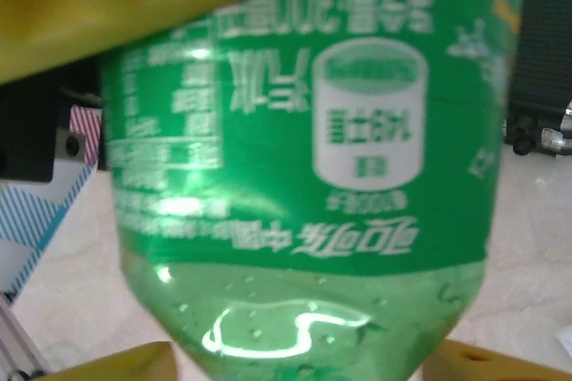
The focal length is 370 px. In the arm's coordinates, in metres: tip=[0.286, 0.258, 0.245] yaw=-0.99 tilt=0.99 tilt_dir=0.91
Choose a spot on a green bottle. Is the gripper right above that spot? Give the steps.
Green bottle: at (304, 138)
Going straight down, the gripper lands at: (298, 361)
Gap right in the image: about 0.027 m
Gap up in the image: about 0.022 m
Image right, in the arm's axes = (cos(yaw), sin(yaw)) = (cos(-0.99), sin(-0.99)) = (0.549, -0.836)
Image up, in the arm's axes = (-sin(yaw), cos(yaw)) = (0.836, 0.549)
Move = gap right * image right + gap up * image up = 0.027 * (0.549, -0.836) + 0.022 * (0.836, 0.549) = (0.033, -0.010) m
Target = tip + move = (0.286, 0.258) + (0.033, -0.010) = (0.319, 0.248) m
Length of the move = sqrt(0.033^2 + (-0.010)^2) = 0.034 m
Lined up (within 0.02 m)? 0.034 >= 0.02, so no
